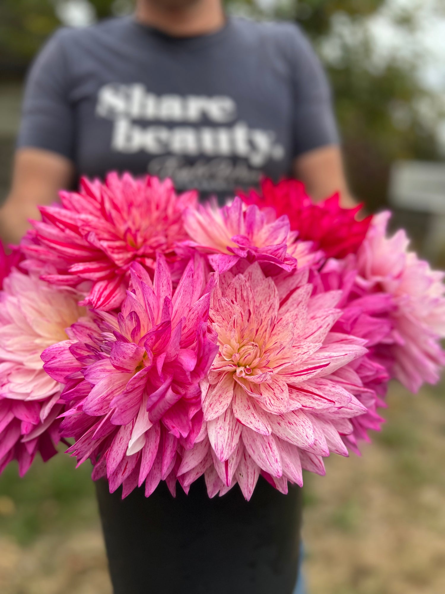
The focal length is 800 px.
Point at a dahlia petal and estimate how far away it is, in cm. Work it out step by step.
Location: (149, 452)
Edge pixels: (140, 486), (156, 423)
Span in pixels = √((156 − 140)² + (486 − 423)²) = 65 px
Real span ≈ 5.5 cm
Depth = focal length × real span ÷ span in pixels = 800 × 5.5 ÷ 65 = 67.7 cm
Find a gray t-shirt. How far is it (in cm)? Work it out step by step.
Location: (179, 102)
Edge pixels: (25, 98), (331, 105)
Span in pixels = √((331 − 25)² + (105 − 98)²) = 306 px
Real span ≈ 51.2 cm
Depth = focal length × real span ÷ span in pixels = 800 × 51.2 ÷ 306 = 133.9 cm
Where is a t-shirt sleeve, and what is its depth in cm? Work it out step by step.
Location: (48, 102)
Edge pixels: (46, 149), (55, 33)
Span in pixels = √((55 − 46)² + (149 − 33)²) = 116 px
Real span ≈ 18.8 cm
Depth = focal length × real span ÷ span in pixels = 800 × 18.8 ÷ 116 = 129.7 cm
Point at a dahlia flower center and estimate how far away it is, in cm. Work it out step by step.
Location: (244, 356)
Edge pixels: (221, 350), (264, 361)
Span in pixels = √((264 − 221)² + (361 − 350)²) = 44 px
Real span ≈ 3.9 cm
Depth = focal length × real span ÷ span in pixels = 800 × 3.9 ÷ 44 = 70.9 cm
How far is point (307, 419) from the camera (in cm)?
68.1
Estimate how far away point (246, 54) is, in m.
1.358
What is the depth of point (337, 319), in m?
0.714
